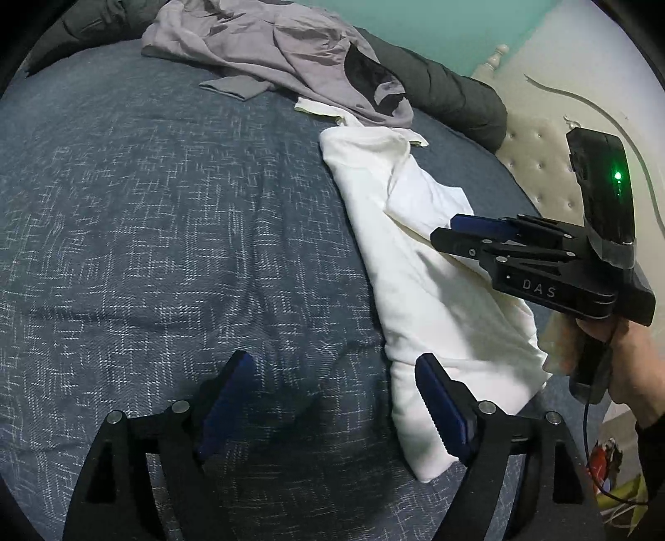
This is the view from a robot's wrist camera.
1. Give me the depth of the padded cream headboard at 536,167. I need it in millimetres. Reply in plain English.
The estimated depth of the padded cream headboard at 536,167 from the camera is 669 millimeters.
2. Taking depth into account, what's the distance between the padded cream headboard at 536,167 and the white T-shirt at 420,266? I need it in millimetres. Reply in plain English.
The straight-line distance between the padded cream headboard at 536,167 and the white T-shirt at 420,266 is 955 millimeters.
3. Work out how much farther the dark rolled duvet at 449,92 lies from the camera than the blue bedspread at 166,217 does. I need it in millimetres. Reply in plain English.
The distance from the camera to the dark rolled duvet at 449,92 exceeds that to the blue bedspread at 166,217 by 483 millimeters.
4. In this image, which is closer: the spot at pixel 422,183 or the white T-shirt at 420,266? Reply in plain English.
Between the white T-shirt at 420,266 and the spot at pixel 422,183, the nearer to the camera turns out to be the white T-shirt at 420,266.
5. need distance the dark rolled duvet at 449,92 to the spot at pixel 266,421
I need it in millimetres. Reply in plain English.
The 3D distance between the dark rolled duvet at 449,92 and the spot at pixel 266,421 comes to 975 millimeters.
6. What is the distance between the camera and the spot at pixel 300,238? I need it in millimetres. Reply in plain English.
The range from the camera to the spot at pixel 300,238 is 179 millimeters.
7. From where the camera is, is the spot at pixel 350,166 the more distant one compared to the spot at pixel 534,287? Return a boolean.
true
